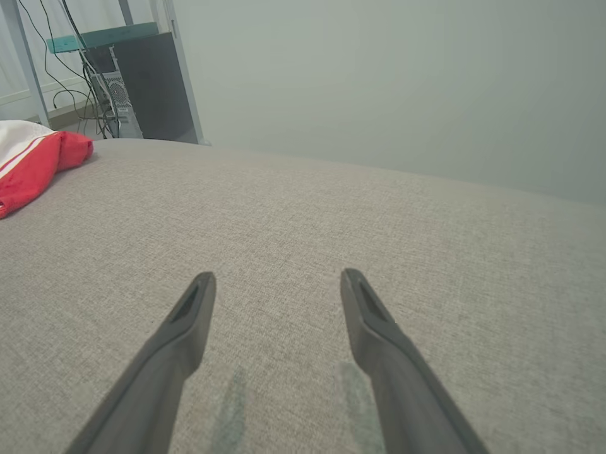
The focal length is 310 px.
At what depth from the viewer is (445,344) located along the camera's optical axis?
0.14 m

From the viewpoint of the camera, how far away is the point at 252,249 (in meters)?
0.20

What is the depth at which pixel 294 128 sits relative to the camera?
638 mm

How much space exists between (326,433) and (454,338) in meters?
0.07

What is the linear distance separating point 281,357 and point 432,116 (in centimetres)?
49.4

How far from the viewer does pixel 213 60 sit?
2.083 feet

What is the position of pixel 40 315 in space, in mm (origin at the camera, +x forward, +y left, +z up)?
(160, 148, -50)

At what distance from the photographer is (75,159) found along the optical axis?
347 mm

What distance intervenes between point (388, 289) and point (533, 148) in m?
0.45

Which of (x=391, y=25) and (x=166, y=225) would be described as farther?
(x=391, y=25)

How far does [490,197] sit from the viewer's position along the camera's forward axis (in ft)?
0.83

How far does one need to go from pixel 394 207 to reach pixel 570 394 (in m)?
0.15

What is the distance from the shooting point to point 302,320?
152 millimetres

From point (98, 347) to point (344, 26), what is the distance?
543mm

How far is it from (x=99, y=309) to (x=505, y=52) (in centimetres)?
54.4

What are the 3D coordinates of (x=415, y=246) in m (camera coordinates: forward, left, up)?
(0.199, -0.068, -0.012)

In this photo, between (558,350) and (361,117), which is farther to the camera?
(361,117)

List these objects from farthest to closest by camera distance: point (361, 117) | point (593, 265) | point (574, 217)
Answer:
point (361, 117) > point (574, 217) > point (593, 265)

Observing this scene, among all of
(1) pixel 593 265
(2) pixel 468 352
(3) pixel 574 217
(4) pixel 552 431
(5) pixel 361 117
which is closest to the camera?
(4) pixel 552 431

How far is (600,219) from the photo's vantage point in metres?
0.23

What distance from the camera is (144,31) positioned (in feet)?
3.16

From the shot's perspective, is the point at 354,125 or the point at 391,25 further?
the point at 354,125

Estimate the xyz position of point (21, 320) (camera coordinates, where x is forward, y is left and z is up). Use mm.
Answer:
(158, 158, -53)
